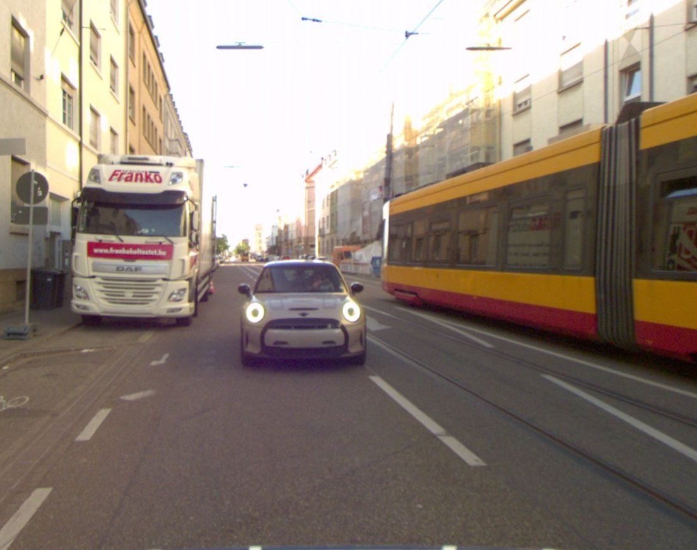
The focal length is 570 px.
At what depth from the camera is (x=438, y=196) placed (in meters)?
14.6

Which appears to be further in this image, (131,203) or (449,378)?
(131,203)

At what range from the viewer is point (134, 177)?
11.1m

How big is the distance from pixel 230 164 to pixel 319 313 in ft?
135

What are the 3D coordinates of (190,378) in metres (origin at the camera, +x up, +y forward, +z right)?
(-1.41, 7.60, -2.21)

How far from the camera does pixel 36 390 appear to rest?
6634mm

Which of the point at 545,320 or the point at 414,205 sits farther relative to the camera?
the point at 414,205

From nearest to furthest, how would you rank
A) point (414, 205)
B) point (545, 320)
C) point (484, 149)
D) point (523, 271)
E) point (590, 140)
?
1. point (590, 140)
2. point (545, 320)
3. point (523, 271)
4. point (414, 205)
5. point (484, 149)

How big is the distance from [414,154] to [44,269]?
35.2m

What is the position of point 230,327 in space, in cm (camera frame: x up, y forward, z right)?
(-121, 1281, -279)

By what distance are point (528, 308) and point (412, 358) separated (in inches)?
94.7

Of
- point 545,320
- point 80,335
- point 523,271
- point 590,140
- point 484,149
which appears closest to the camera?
point 590,140

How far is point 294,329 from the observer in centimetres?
725

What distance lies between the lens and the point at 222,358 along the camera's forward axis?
355 inches

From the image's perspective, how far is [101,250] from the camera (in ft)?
35.2

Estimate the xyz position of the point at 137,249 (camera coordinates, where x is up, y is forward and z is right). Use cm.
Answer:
(50, 1091, -428)

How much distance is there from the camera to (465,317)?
15.5 metres

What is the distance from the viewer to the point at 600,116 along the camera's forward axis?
81.4 feet

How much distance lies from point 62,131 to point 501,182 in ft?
42.6

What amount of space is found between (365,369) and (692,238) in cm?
400

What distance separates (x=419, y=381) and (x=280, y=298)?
115 inches

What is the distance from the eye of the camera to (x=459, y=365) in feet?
28.7

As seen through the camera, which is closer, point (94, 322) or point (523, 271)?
point (523, 271)
